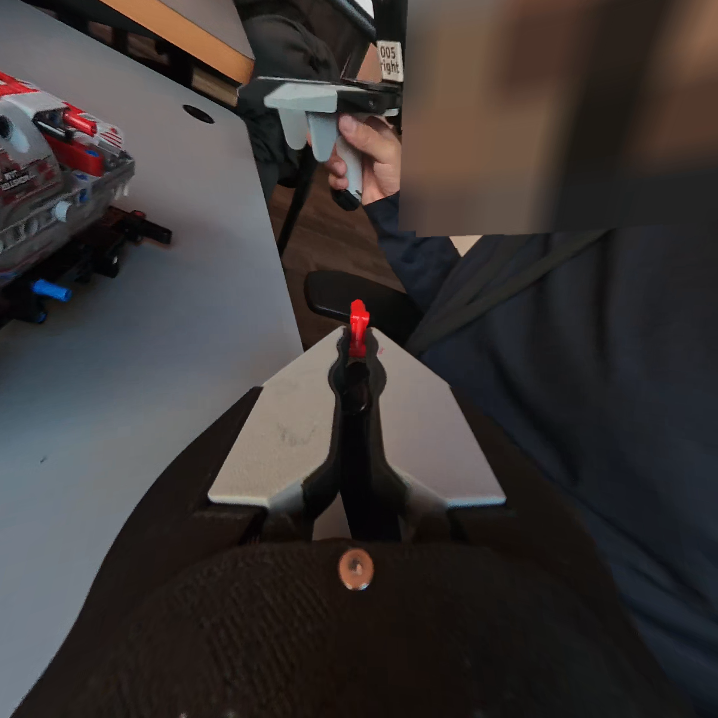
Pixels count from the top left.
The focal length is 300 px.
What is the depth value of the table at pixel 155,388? 153 mm
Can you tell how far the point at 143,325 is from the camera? 170 mm
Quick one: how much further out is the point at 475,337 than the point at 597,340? 67 mm
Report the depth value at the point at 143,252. 201 mm
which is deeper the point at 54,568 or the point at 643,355 The point at 643,355
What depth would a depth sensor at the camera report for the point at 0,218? 87 mm
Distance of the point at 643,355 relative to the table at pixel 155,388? 266 mm
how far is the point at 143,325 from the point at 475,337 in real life 238 mm
